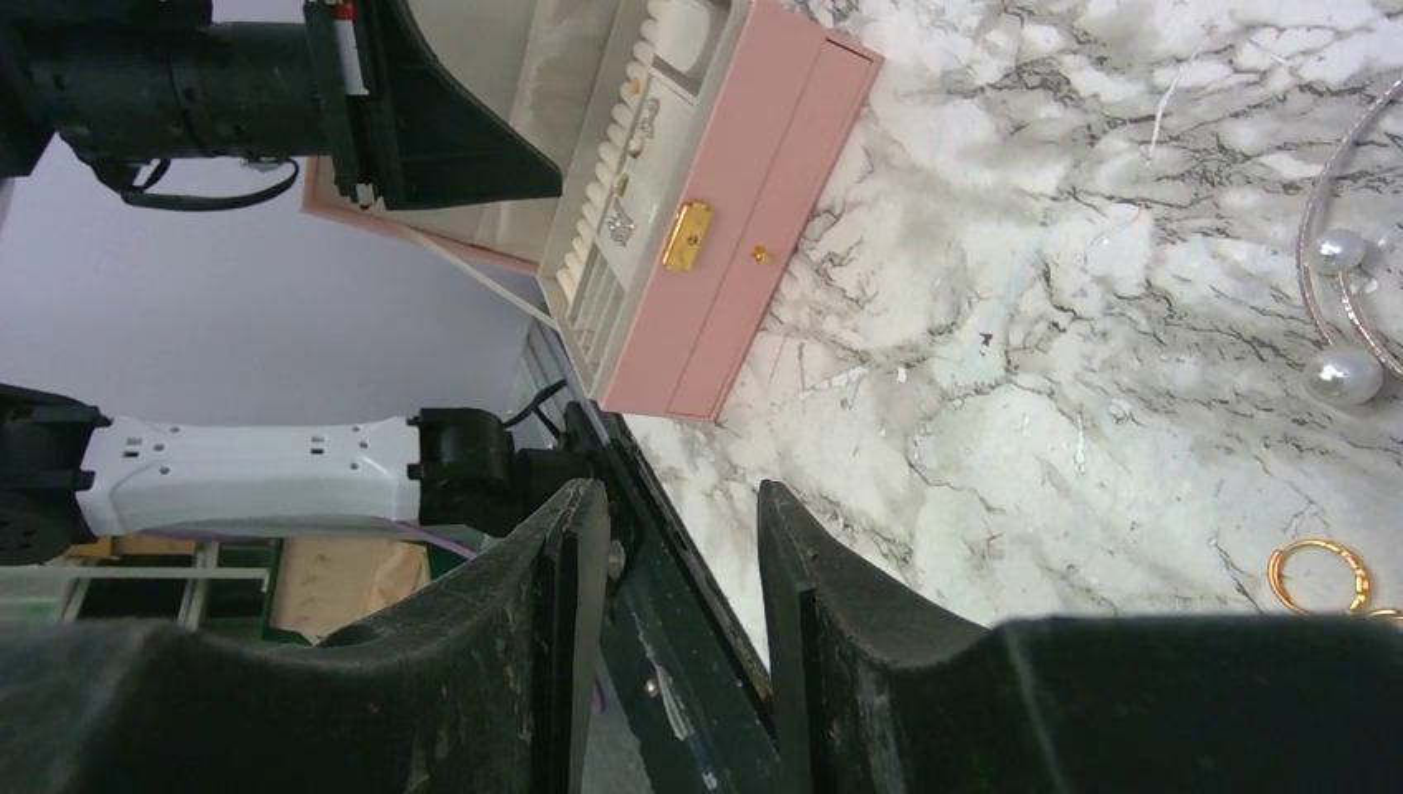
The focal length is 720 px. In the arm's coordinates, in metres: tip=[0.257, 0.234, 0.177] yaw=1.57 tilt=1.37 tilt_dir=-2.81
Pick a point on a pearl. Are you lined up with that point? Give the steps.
Pearl: pixel (1342, 371)
Spot straight below the gripper: (1122, 538)
Gap right in the image ≈ 0.070 m
Gap up in the image ≈ 0.033 m
Image right, in the arm's axes = (cos(yaw), sin(yaw)) = (cos(1.57), sin(1.57)) = (0.001, 1.000)
Image up, in the arm's axes = (-sin(yaw), cos(yaw)) = (-1.000, 0.001)
Move = gap right × image right + gap up × image up = 0.070 × (0.001, 1.000) + 0.033 × (-1.000, 0.001) = (-0.033, 0.070) m
Target = tip + move = (0.257, 0.234) + (-0.033, 0.070) = (0.224, 0.304) m
Distance to move = √((-0.033)² + 0.070²) = 0.077 m
Lined up (within 0.02 m)? 0.077 ≥ 0.02, so no
